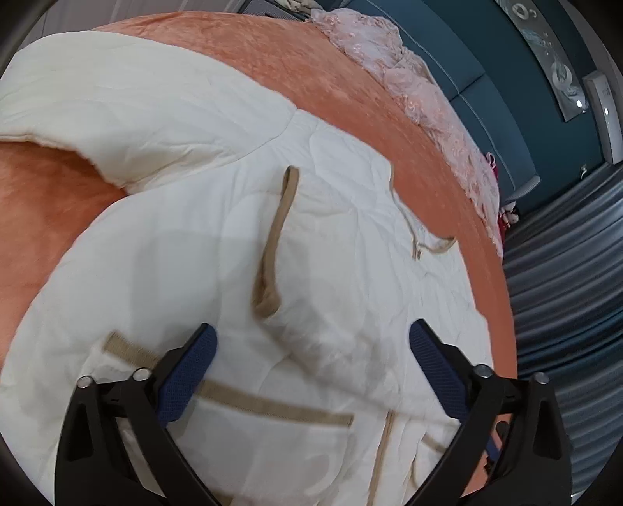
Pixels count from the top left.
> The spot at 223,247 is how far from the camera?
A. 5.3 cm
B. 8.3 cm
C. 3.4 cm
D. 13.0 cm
D. 13.0 cm
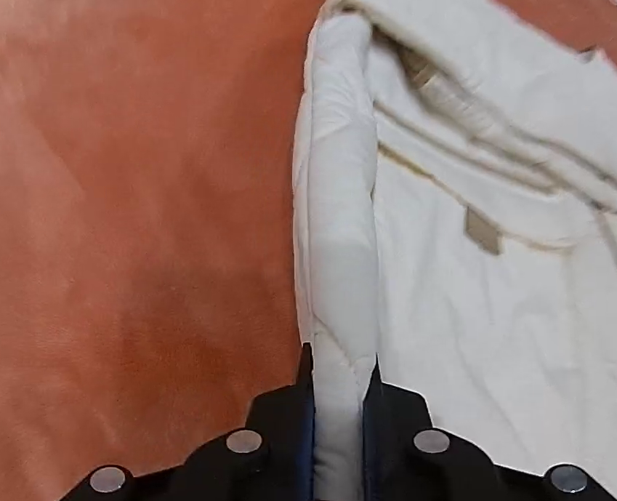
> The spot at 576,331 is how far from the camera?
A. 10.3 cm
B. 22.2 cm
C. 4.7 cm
B. 22.2 cm
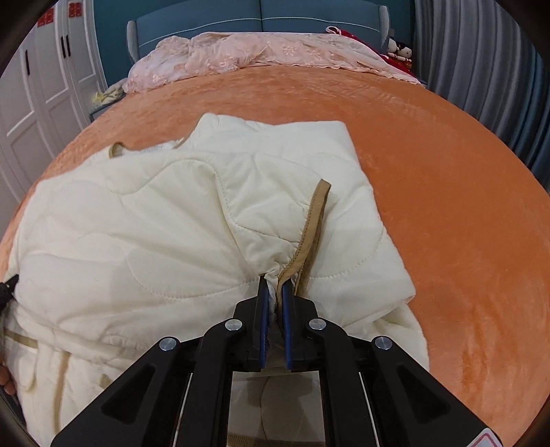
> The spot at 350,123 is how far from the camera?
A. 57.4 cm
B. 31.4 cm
B. 31.4 cm
